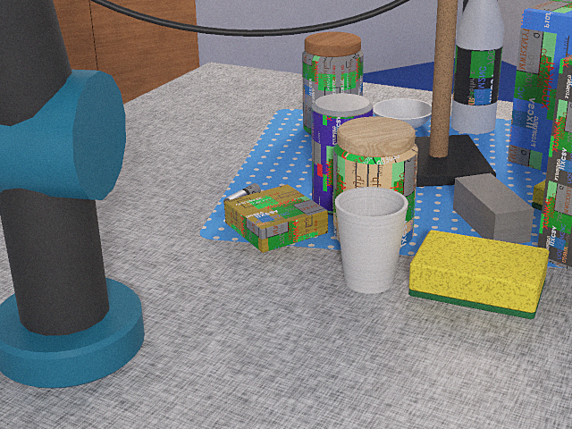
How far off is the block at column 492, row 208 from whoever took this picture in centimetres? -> 87.5cm.
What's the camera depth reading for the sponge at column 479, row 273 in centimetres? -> 76.6cm.
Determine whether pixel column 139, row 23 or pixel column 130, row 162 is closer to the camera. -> Pixel column 130, row 162.
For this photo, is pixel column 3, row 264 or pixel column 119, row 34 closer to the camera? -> Pixel column 3, row 264.
